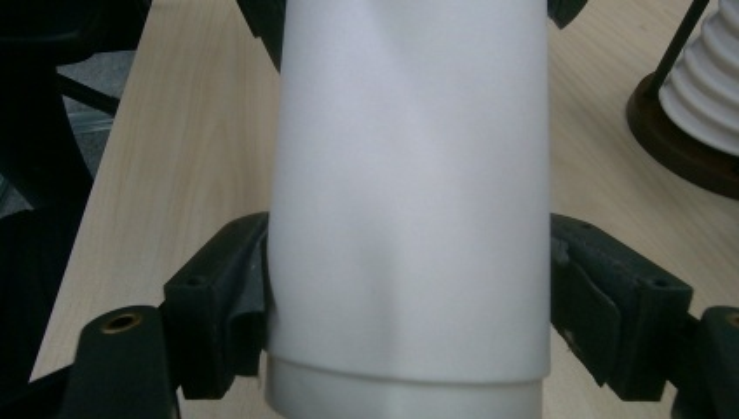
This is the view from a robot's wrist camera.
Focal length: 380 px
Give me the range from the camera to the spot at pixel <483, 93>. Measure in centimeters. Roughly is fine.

Depth: 6cm.

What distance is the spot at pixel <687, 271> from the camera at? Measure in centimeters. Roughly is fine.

That's 17cm.

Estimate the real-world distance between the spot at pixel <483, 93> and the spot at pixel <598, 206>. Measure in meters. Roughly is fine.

Around 0.16m.

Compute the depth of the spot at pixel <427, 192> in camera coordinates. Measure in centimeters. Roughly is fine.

About 6cm from the camera.

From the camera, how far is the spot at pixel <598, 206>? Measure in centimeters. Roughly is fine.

It's 19cm away.

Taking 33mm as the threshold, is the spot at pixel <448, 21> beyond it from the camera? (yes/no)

yes

